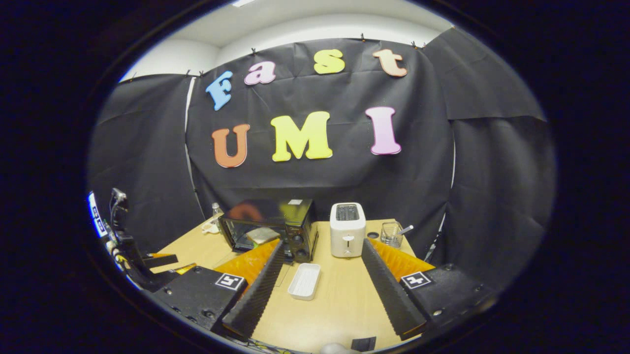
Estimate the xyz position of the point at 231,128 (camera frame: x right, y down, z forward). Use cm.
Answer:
(-57.1, -39.0, 86.8)

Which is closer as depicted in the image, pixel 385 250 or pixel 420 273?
pixel 420 273

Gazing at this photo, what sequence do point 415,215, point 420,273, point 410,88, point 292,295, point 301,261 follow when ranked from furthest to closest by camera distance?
point 415,215, point 410,88, point 301,261, point 292,295, point 420,273

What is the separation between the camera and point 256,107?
836mm

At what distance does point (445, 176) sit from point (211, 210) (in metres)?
1.67

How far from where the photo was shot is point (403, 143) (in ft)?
2.45

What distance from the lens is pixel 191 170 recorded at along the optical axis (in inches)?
36.66

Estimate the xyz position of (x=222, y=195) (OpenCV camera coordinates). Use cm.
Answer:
(-68.8, 12.1, 97.6)

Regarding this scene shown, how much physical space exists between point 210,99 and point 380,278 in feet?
4.31

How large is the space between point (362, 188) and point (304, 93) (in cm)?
70.5

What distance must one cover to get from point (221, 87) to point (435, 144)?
1.48 m

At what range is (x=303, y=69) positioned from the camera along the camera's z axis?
0.73 meters

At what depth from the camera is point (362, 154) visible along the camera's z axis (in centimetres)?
80.3

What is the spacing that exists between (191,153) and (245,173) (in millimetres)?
522

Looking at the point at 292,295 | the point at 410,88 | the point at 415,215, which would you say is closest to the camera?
the point at 292,295

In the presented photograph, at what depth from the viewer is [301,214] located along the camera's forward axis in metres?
0.52

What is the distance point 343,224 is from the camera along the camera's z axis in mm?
496

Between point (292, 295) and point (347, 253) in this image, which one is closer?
point (292, 295)

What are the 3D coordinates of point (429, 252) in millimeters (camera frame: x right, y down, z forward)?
(870, 637, 875)

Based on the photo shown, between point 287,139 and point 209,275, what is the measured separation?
2.912ft

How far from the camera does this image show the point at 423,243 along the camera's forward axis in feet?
2.81

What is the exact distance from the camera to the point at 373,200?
84.5cm

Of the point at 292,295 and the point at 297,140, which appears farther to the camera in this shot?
the point at 297,140
